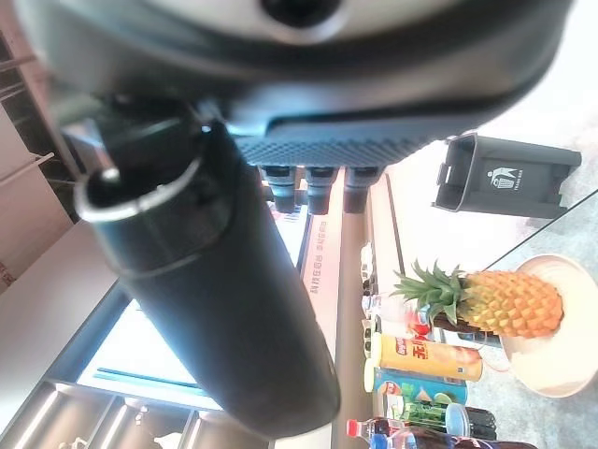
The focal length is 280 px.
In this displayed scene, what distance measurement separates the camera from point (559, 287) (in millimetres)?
393

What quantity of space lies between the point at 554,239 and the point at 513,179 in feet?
1.647

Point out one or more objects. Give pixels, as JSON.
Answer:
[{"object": "plate", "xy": [546, 360]}, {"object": "black bin", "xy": [509, 179]}]

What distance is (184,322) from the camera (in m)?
0.061

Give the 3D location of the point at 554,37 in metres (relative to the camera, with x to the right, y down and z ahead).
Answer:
(0.042, -0.032, 0.046)

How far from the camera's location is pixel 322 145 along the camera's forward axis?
0.069 metres

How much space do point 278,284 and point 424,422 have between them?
0.675m

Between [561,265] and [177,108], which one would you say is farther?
[561,265]

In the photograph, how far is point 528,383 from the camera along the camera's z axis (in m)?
0.399

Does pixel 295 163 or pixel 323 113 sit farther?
pixel 295 163

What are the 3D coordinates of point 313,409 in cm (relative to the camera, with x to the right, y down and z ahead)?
(0.5, 5.8, 9.3)

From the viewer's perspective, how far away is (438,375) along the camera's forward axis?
0.575 metres

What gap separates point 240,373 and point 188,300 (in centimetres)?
2.7

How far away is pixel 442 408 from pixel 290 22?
0.720 meters

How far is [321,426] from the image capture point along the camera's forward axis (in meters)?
0.103

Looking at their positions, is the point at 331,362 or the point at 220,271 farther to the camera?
the point at 331,362

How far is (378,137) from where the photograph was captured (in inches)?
2.47

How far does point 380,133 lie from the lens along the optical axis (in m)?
0.061
